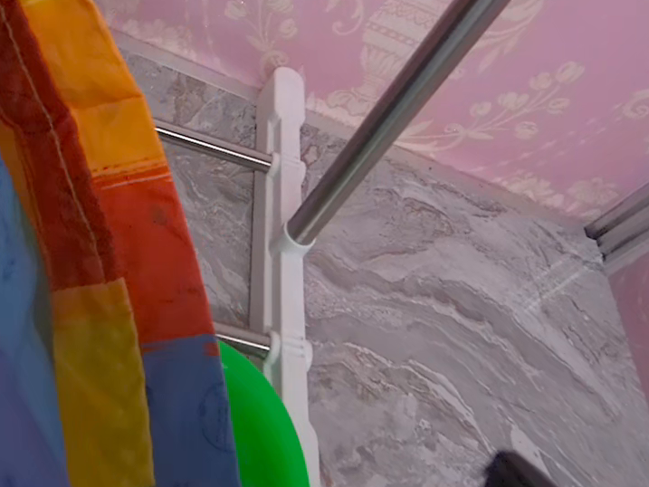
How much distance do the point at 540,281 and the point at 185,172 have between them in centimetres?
37.0

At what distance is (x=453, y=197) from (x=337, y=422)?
29.3 cm

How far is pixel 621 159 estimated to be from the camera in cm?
72.4

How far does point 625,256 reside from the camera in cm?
78.2

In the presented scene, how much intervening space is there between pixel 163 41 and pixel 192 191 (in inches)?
7.14

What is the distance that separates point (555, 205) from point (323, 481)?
45.3cm

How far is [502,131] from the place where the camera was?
694mm

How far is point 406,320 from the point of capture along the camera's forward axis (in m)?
0.57

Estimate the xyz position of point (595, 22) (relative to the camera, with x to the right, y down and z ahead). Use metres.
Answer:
(0.230, -0.187, 0.592)

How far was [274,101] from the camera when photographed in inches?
22.25

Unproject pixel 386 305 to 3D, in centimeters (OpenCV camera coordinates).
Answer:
(4.5, 4.5, 56.4)

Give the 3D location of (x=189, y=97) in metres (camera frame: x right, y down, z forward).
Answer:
(-0.133, -0.134, 0.576)

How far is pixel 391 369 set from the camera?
53.2 centimetres

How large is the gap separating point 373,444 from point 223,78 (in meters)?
0.34

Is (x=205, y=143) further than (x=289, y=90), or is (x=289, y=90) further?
(x=289, y=90)

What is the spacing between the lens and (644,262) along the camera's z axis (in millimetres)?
776

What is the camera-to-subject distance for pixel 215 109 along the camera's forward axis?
0.59m

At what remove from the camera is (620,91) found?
0.65 m

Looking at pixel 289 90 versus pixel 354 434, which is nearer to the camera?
pixel 354 434

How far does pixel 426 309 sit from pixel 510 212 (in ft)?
0.63
